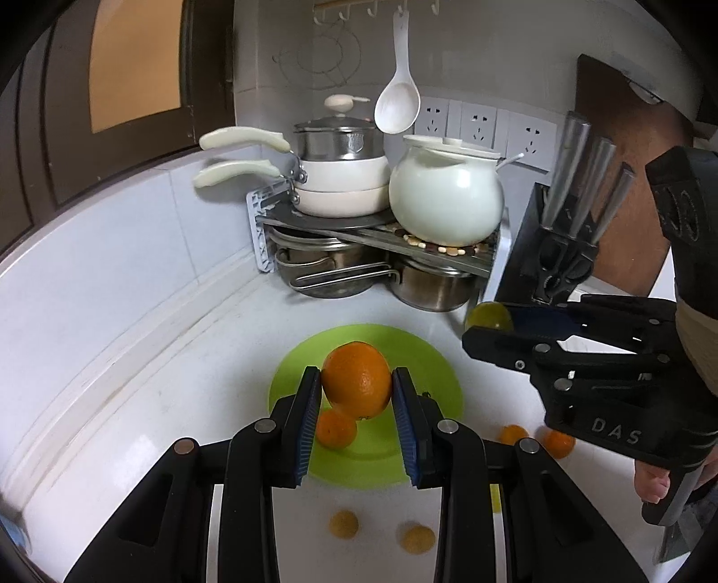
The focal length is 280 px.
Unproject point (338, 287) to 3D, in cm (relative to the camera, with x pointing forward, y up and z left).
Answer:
(44.1, 2.6, 2.8)

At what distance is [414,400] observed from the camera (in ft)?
0.308

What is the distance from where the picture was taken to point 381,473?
22.7cm

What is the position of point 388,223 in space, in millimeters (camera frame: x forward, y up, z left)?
(383, 115, -47)

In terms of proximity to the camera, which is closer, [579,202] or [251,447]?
[251,447]

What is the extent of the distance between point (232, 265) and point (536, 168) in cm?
56.4

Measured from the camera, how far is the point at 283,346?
0.375 metres

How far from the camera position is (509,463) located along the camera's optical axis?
62mm

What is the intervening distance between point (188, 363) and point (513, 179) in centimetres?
60.3

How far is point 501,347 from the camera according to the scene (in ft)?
0.387

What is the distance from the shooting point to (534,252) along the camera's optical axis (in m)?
0.273

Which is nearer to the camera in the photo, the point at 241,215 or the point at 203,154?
the point at 203,154

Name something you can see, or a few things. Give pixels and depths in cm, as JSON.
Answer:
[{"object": "metal rack", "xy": [373, 233], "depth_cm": 36.7}, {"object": "round white pot", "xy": [444, 197], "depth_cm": 27.9}, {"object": "green plate", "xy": [440, 372], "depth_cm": 32.1}, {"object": "white counter", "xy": [148, 404], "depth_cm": 27.8}, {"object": "black knife block", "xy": [522, 263], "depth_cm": 30.3}]

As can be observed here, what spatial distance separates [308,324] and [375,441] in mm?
206

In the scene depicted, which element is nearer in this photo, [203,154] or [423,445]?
[423,445]

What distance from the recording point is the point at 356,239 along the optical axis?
364 millimetres

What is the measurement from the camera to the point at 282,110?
38.9 centimetres

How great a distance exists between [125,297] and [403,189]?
0.400 m
